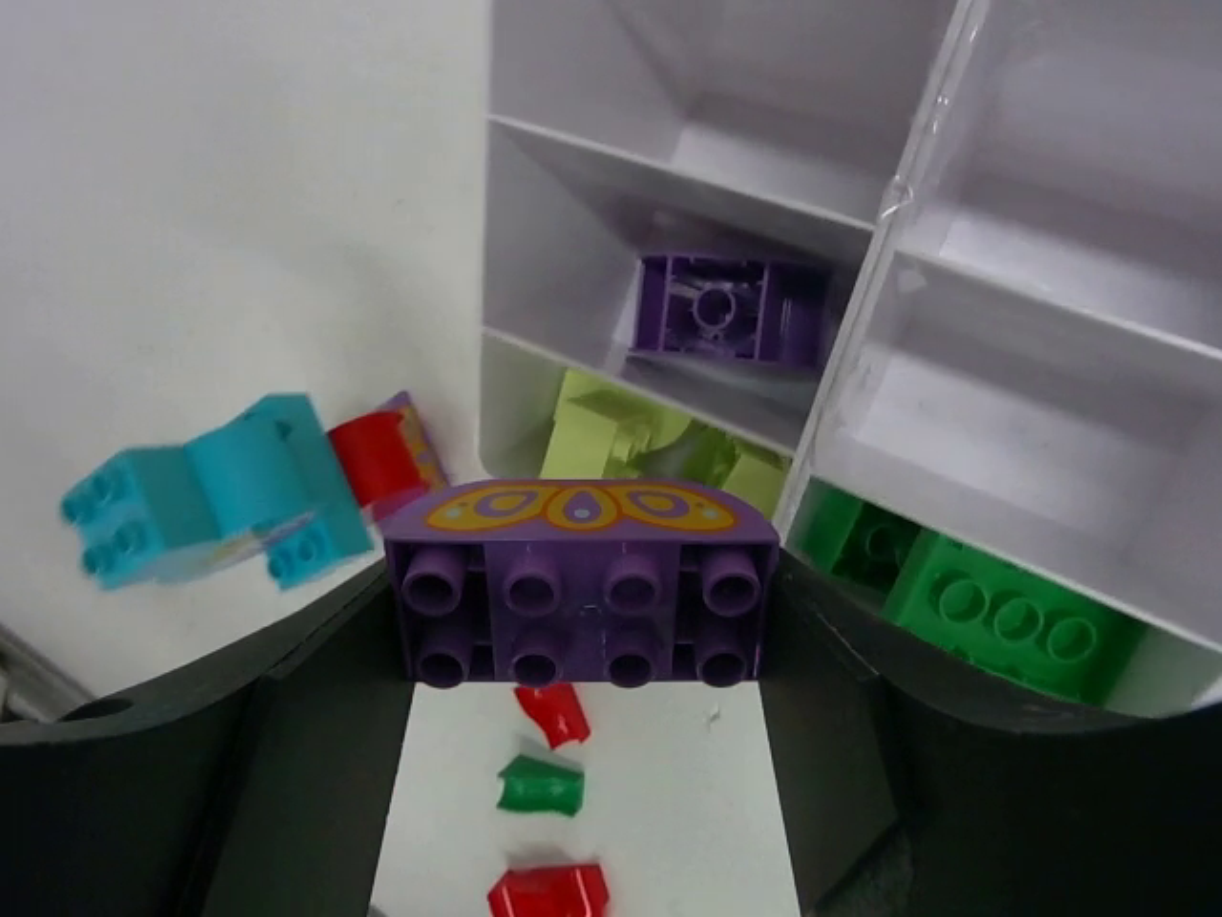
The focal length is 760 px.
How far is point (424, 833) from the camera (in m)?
0.35
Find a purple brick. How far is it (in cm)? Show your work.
Position in the image: (537, 583)
Edge pixels: (396, 584), (766, 584)
Size in the image = 766 - 396 = 370 px
Real size ≈ 5.8 cm
Depth = focal length * real size / size in the image = 760 * 5.8 / 370 = 11.9 cm
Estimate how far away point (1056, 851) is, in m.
0.05
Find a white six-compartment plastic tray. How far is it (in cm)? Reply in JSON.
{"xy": [1012, 157], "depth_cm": 22.0}
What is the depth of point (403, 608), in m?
0.12
